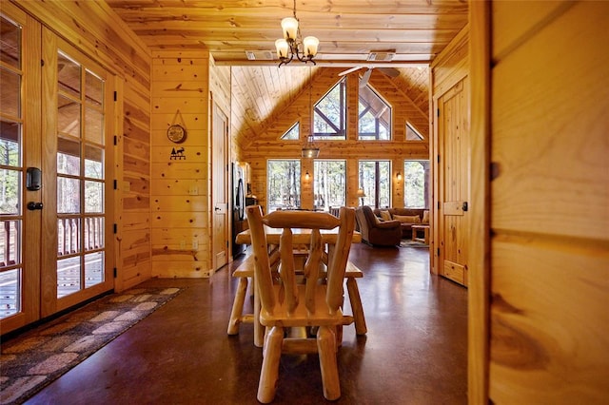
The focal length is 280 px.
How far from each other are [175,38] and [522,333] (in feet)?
13.2

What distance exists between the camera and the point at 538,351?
45 cm

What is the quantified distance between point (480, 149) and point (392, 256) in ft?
15.8

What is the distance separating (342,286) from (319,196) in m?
7.99

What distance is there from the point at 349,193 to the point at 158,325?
755 centimetres

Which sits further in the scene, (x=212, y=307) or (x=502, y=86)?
(x=212, y=307)

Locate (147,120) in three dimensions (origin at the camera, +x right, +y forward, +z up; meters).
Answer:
(-1.91, 3.38, 1.00)

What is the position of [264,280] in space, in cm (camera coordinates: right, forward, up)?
(-17, 119, -34)

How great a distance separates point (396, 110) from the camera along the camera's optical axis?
923 cm

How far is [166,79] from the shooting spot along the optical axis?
11.5 feet

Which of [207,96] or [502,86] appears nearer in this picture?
[502,86]

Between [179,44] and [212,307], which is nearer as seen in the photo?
[212,307]

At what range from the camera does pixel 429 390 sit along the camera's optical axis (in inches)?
53.2

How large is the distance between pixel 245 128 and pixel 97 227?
17.9 feet

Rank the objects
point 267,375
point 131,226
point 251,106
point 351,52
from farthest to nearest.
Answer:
point 251,106, point 351,52, point 131,226, point 267,375

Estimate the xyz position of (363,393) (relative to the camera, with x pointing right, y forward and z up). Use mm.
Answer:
(281, 1319, -903)

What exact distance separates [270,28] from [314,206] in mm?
6411

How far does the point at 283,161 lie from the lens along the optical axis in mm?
9125

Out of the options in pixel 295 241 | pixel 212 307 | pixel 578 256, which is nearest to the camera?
pixel 578 256

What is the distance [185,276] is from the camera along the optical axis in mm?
3449

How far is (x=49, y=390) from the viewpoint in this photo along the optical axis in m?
1.32

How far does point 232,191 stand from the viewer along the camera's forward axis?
15.4 feet

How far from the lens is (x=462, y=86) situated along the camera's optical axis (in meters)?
3.09
